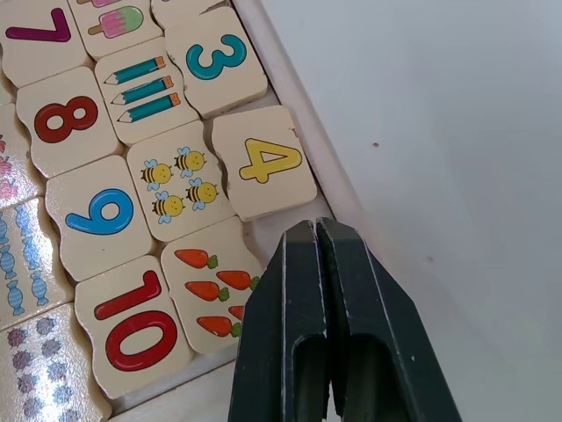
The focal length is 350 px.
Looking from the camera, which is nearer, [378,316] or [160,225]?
[378,316]

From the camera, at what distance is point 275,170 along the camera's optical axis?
0.111m

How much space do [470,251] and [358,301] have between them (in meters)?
0.065

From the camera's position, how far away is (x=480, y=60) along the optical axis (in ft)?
0.404

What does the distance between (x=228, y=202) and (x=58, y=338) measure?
2.53 inches

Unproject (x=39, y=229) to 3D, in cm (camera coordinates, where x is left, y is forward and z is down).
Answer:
(7.6, 10.6, 0.6)

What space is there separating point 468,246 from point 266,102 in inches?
3.25

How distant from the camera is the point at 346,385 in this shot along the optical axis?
2.47 inches

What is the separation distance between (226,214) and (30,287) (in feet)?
0.209

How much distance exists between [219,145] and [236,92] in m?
0.020

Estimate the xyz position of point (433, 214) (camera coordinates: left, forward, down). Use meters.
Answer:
(-0.050, 0.112, 0.002)

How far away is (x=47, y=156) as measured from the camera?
0.366 feet

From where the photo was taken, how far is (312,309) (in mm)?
63

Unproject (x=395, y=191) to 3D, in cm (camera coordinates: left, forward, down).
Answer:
(-3.8, 11.3, -0.6)

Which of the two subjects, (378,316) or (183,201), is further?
(183,201)

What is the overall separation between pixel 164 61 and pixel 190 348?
0.313ft

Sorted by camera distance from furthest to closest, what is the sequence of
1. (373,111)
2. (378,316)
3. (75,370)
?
1. (373,111)
2. (75,370)
3. (378,316)

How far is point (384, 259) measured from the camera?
0.357ft

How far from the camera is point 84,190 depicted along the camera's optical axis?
109 millimetres

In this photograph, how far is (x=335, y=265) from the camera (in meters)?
0.072

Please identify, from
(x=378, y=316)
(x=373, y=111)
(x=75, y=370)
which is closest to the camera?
(x=378, y=316)

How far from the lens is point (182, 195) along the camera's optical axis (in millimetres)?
109

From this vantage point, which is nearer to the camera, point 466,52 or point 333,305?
point 333,305
